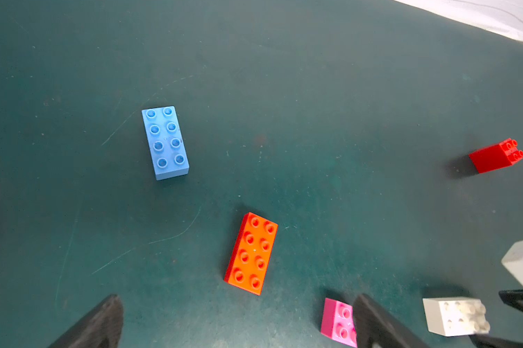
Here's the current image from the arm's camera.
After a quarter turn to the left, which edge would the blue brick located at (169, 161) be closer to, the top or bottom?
bottom
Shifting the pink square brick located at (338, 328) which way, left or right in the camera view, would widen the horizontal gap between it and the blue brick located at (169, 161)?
right
